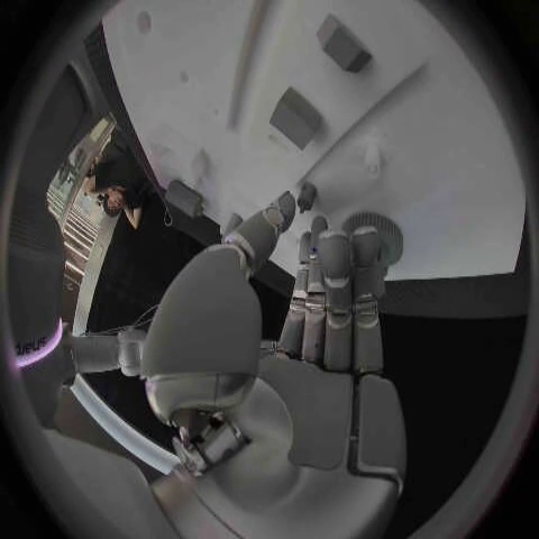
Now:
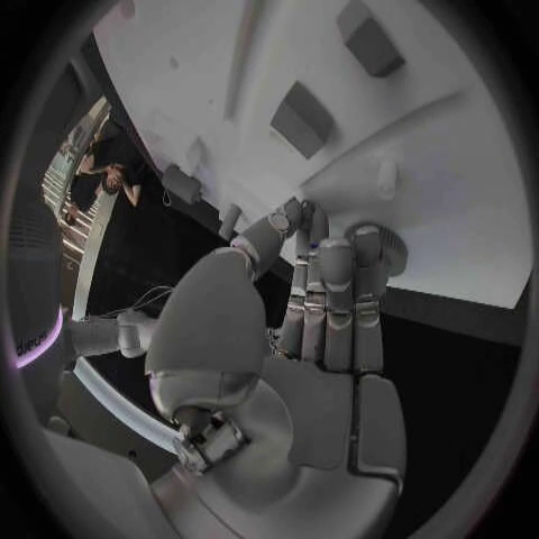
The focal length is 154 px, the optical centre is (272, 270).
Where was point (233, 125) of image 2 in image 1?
[235, 134]
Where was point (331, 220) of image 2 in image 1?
[329, 220]
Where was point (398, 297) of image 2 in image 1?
[397, 291]
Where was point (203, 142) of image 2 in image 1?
[207, 153]
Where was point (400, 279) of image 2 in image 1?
[398, 267]
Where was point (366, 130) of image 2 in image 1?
[349, 121]
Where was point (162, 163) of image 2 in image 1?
[165, 179]
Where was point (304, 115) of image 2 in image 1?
[296, 111]
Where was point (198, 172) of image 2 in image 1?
[200, 185]
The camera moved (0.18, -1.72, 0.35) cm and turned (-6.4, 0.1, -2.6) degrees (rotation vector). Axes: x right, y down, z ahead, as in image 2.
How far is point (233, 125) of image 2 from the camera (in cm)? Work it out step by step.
Match in image 1: (235, 134)
Lens distortion: too large to triangulate
Depth by eye ≈ 9.0 cm
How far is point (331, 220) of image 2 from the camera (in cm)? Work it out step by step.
Match in image 1: (329, 220)
Lens distortion: too large to triangulate
Depth by eye ≈ 13.0 cm
